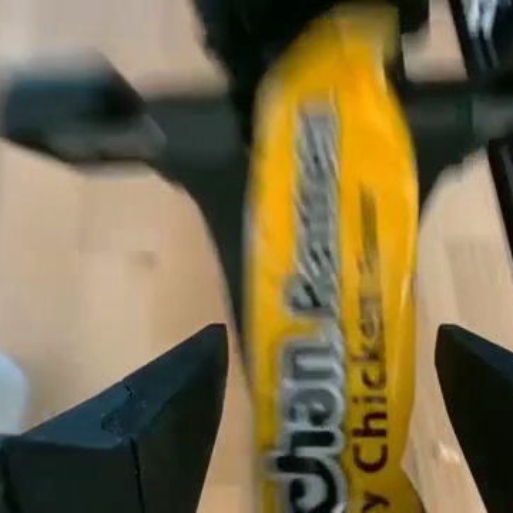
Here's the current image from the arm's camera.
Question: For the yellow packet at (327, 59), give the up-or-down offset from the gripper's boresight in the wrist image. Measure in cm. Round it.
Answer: 6 centimetres up

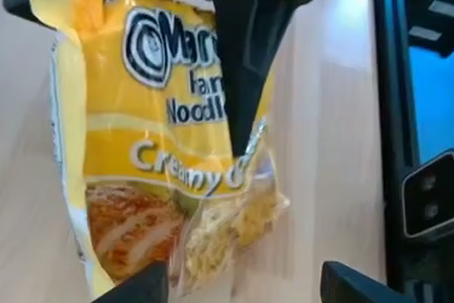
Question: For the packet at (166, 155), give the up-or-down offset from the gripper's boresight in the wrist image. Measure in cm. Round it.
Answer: 3 centimetres up

